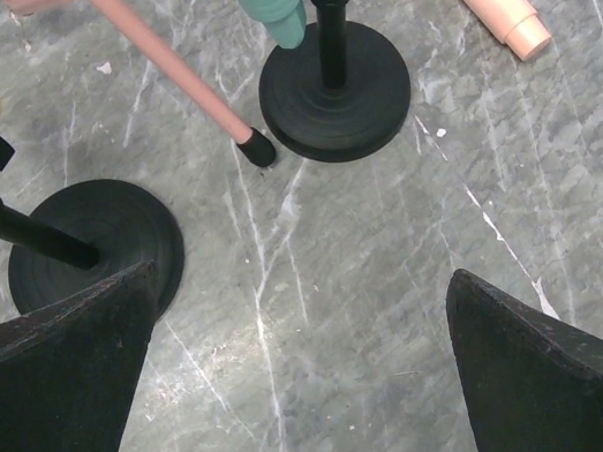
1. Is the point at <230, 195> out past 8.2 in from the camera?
Yes
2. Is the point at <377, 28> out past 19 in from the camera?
No
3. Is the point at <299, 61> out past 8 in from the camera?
Yes
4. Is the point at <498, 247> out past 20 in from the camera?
No
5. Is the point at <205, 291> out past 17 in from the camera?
No
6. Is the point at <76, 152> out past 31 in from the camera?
No
